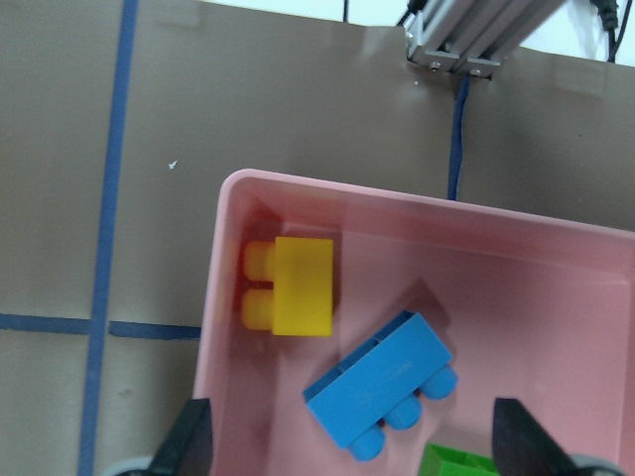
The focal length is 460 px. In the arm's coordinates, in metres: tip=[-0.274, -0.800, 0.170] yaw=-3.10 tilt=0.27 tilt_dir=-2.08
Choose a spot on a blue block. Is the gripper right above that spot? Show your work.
Blue block: at (373, 384)
Going straight down, the gripper lands at: (306, 348)
Gap right in the image: about 0.039 m
Gap up in the image: about -0.020 m
Image right, in the arm's axes = (cos(yaw), sin(yaw)) = (cos(-3.10), sin(-3.10)) = (-0.999, -0.042)
Image up, in the arm's axes = (-sin(yaw), cos(yaw)) = (0.042, -0.999)
Move = gap right * image right + gap up * image up = 0.039 * (-0.999, -0.042) + (-0.020) * (0.042, -0.999) = (-0.040, 0.018) m
Target = tip + move = (-0.274, -0.800) + (-0.040, 0.018) = (-0.314, -0.782) m
Distance to move = sqrt((-0.040)^2 + 0.018^2) = 0.044 m
Lined up (within 0.02 m)? 0.044 >= 0.02, so no
